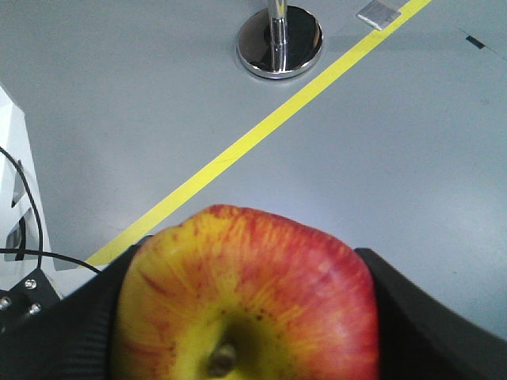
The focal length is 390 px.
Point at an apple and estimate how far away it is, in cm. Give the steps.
Pixel: (236, 293)
Endpoints: (120, 292), (374, 292)
Span in the image = 374 - 120 = 254 px
Physical span ≈ 6.1 cm
Distance from the camera = focal length · physical span / span in the image = 390 · 6.1 / 254 = 9.4 cm
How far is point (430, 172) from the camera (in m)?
1.20
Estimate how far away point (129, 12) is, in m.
1.62
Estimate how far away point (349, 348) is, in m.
0.09
